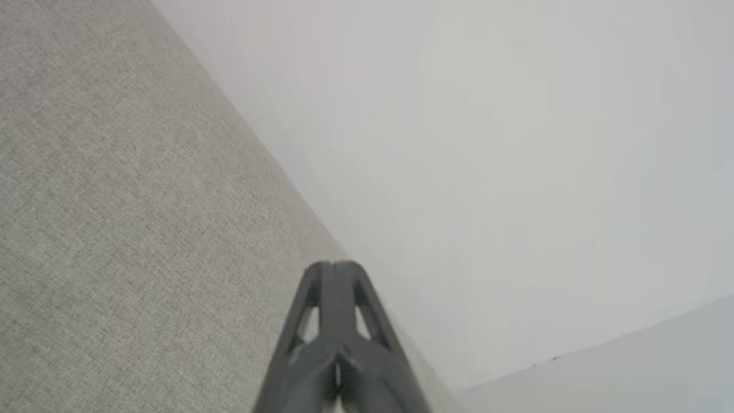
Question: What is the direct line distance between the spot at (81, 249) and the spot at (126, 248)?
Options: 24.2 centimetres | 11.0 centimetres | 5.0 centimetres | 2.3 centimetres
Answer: 2.3 centimetres

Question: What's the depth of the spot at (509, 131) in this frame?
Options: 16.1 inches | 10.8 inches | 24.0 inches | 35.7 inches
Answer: 24.0 inches

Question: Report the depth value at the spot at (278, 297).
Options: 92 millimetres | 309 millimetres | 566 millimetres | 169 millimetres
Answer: 309 millimetres

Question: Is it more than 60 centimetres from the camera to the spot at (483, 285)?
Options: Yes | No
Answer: Yes

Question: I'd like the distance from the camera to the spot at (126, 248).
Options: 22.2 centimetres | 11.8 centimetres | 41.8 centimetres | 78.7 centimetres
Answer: 22.2 centimetres

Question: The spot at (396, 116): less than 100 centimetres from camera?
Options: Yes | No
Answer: Yes

